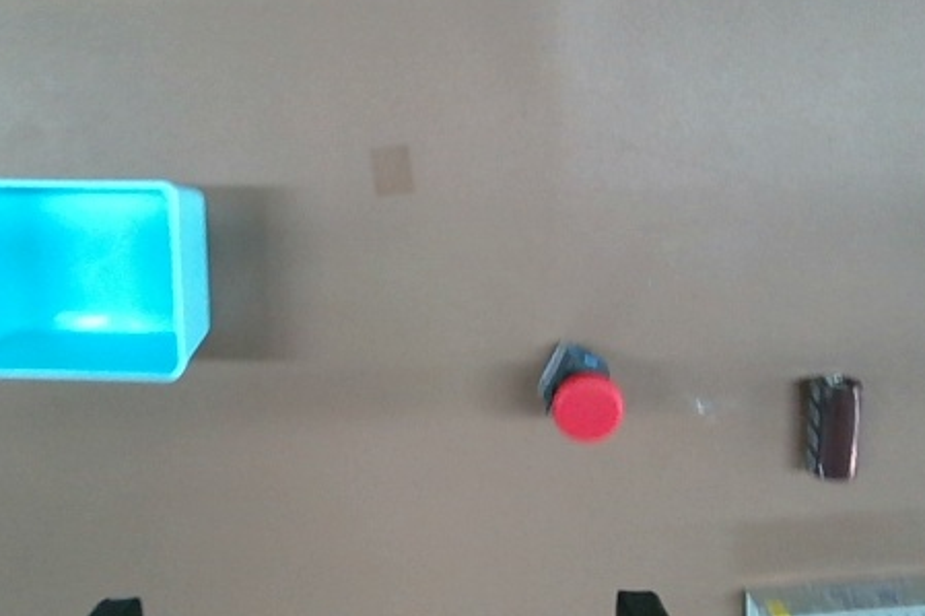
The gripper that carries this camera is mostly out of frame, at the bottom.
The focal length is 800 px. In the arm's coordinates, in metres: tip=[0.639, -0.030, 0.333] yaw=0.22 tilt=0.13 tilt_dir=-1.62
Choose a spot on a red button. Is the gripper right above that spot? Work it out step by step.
Red button: pixel (586, 404)
Going straight down, the gripper lands at: (436, 296)
Error right in the image ≈ 0.083 m
Error up in the image ≈ -0.046 m
Image right, in the arm's axes = (cos(yaw), sin(yaw)) = (cos(0.22), sin(0.22)) = (0.976, 0.218)
Image up, in the arm's axes = (-sin(yaw), cos(yaw)) = (-0.218, 0.976)
Move = error right * image right + error up * image up = 0.083 * (0.976, 0.218) + (-0.046) * (-0.218, 0.976) = (0.091, -0.027) m
New position = tip + move = (0.639, -0.030) + (0.091, -0.027) = (0.730, -0.057) m
Distance to move = sqrt(0.091^2 + (-0.027)^2) = 0.095 m
Lined up (within 0.02 m)? 0.095 >= 0.02, so no
